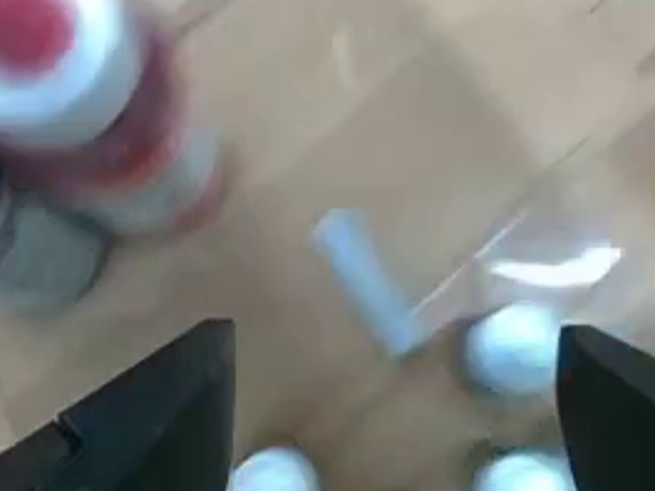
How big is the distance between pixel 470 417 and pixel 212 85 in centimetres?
10.8

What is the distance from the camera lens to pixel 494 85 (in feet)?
0.694

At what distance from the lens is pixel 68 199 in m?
0.149

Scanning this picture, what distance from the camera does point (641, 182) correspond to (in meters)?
0.209

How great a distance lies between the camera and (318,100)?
21.1 cm

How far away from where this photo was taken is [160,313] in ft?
0.669

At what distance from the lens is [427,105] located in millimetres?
211

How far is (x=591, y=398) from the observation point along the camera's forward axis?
95mm

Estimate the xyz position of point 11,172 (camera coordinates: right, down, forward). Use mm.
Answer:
(-52, -12, 131)

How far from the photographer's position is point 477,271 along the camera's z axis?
0.206 meters

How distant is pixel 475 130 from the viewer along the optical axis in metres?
0.210

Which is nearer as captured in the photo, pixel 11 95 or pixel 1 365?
pixel 11 95

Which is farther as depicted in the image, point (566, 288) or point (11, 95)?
point (566, 288)

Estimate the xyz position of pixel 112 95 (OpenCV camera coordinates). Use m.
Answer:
(-0.032, -0.022, 0.120)

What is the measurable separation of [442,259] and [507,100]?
0.046 metres

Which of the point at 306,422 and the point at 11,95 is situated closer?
the point at 11,95

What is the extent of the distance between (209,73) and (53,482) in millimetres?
161

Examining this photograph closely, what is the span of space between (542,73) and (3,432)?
0.166 meters

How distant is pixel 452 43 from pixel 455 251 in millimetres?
56

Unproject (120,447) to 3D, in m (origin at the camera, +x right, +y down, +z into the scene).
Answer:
(-0.018, 0.017, 0.070)

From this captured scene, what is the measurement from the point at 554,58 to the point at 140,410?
0.557ft
